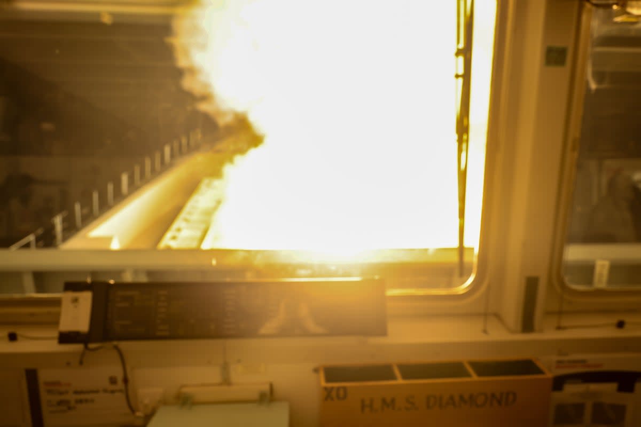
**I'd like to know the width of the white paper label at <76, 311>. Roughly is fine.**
Around 5 cm

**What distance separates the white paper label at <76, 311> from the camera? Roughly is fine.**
Around 76 cm

